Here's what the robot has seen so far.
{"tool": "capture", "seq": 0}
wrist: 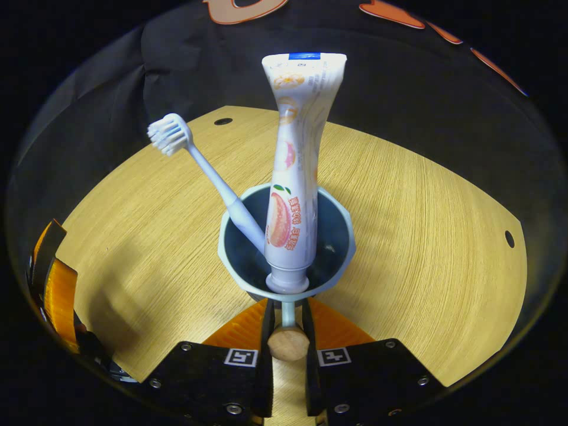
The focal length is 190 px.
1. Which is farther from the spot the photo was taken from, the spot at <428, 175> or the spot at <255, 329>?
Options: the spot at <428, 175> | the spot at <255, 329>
the spot at <428, 175>
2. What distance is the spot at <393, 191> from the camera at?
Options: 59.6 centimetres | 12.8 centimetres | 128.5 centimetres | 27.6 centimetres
27.6 centimetres
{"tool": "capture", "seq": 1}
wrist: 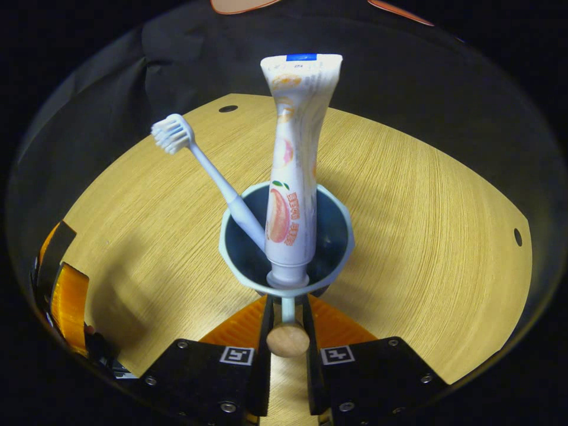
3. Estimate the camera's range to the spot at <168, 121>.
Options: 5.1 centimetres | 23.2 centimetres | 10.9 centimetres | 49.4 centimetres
10.9 centimetres
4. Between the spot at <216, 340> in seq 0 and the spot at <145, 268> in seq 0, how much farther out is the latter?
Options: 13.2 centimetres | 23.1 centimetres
13.2 centimetres
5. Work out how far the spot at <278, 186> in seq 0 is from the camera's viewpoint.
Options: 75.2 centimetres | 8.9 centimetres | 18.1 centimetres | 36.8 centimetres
8.9 centimetres
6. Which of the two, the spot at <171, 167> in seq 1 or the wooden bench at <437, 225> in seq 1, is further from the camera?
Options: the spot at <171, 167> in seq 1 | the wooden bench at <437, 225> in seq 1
the spot at <171, 167> in seq 1
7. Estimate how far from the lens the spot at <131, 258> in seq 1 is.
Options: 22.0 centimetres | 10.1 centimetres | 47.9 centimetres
22.0 centimetres
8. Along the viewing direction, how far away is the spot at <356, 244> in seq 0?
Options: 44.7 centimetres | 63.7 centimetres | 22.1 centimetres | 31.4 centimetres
22.1 centimetres
